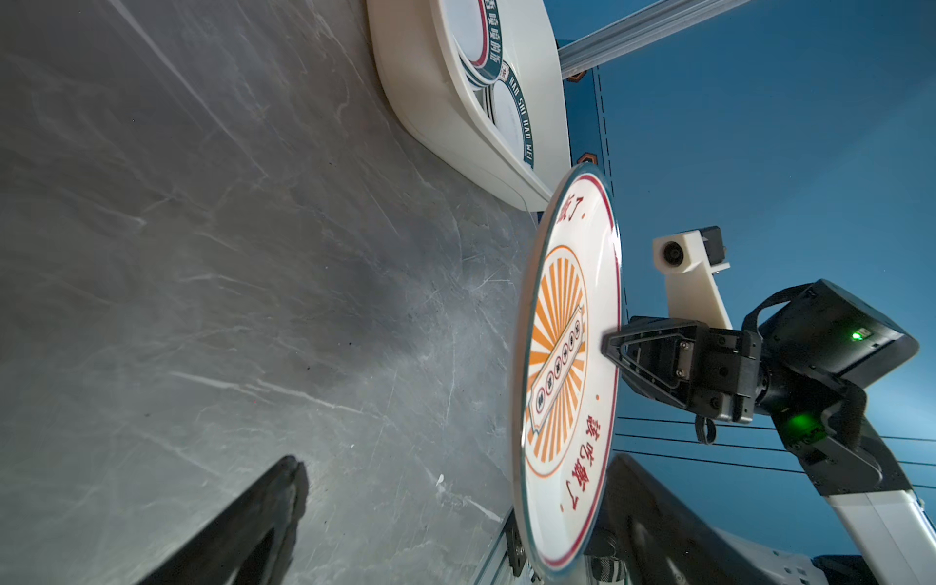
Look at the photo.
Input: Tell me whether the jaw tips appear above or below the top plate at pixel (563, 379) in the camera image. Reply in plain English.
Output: In the camera image, the jaw tips are below the top plate at pixel (563, 379).
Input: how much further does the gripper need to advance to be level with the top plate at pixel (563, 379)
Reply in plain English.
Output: 3.7 inches ahead.
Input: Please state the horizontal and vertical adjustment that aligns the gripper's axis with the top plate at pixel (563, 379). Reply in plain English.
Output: Shift 2.7 inches right and 2.0 inches down.
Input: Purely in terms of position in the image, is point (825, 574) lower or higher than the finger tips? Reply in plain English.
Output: Point (825, 574) is lower in the image.
